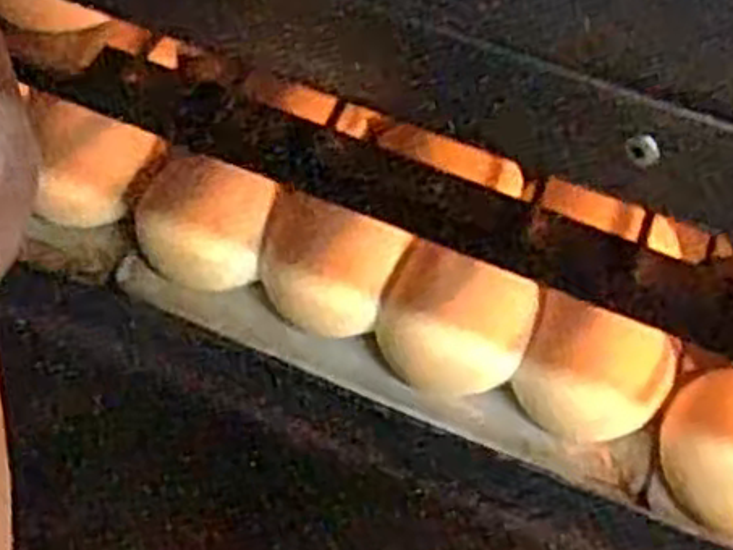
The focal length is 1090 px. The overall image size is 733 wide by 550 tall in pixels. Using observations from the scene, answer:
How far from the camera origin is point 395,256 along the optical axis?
2.064ft

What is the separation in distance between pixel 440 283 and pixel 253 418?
0.14 metres

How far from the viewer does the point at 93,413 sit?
20.30 inches

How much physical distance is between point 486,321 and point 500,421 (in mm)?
63

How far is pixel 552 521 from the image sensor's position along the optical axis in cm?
50.9

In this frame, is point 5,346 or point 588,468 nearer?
point 5,346

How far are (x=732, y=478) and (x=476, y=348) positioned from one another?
0.496 ft

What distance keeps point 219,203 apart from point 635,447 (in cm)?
27.9

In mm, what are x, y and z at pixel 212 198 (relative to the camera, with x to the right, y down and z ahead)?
(-91, -45, 637)

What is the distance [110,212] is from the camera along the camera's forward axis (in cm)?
66.8

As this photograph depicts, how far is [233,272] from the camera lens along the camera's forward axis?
0.65 m

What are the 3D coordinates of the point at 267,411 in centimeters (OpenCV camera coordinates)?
(-4.9, 6.8, 53.9)

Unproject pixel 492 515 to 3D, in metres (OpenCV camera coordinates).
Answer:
(0.058, 0.111, 0.508)

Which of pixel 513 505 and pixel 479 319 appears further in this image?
pixel 479 319

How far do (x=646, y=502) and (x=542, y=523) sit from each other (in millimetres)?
140

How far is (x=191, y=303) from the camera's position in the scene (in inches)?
25.75

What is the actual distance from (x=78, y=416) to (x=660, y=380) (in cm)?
31.8

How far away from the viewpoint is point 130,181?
66.0 cm

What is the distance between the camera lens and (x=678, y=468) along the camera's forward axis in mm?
614

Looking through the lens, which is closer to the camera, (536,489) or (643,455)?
(536,489)

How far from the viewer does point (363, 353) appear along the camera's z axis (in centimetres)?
64.6
